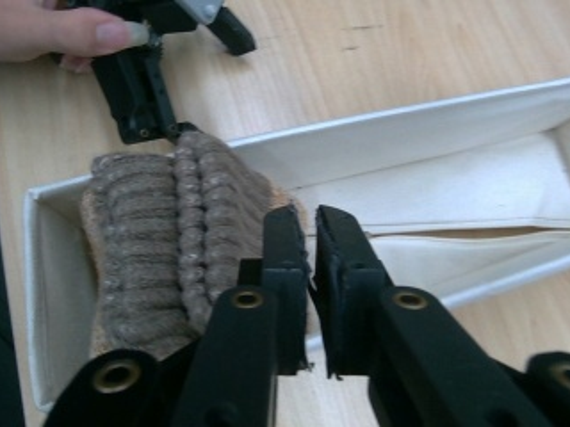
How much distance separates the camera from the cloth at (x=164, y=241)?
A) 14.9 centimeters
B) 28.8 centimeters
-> A
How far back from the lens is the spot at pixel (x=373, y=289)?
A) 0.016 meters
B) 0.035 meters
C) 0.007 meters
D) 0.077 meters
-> D
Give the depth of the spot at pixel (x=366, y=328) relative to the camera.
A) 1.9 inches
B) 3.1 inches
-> B
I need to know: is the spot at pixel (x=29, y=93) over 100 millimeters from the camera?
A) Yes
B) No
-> A
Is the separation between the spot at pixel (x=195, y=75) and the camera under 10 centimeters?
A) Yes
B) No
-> B
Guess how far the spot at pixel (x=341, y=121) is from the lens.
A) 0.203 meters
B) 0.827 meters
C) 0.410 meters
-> A
